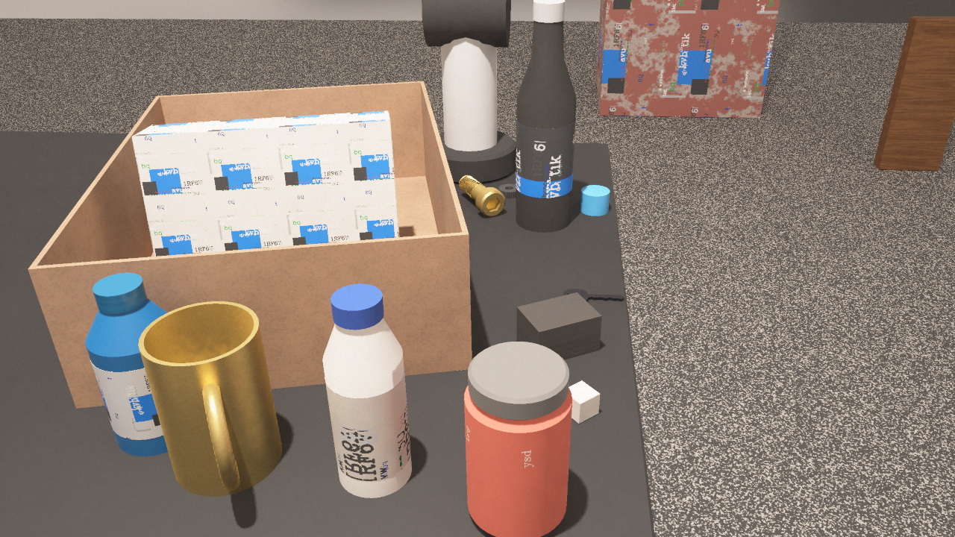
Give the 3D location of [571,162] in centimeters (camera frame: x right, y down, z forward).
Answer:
(9.7, -10.9, 79.9)

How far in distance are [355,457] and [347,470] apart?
0.052 ft

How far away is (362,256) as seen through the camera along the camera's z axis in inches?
21.76

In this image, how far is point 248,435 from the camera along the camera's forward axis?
19.32 inches

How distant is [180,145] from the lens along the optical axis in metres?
0.645

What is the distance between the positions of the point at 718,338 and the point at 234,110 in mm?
1342

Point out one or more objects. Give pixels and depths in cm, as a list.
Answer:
- bottle [125,362]: 49.6 cm

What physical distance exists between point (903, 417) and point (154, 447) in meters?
1.544

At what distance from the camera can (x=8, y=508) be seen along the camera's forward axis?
49.5 centimetres

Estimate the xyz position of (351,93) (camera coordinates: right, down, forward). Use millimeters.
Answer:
(-145, -202, 893)

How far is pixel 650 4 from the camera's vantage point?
3065 millimetres

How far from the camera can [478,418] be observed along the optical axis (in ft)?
1.400

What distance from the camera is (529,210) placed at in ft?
2.674

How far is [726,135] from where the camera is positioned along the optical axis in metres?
3.076

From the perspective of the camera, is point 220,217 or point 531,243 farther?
point 531,243

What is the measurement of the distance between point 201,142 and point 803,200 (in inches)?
90.22

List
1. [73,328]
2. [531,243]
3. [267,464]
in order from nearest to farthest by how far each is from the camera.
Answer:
[267,464] < [73,328] < [531,243]

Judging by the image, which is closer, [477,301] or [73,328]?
[73,328]
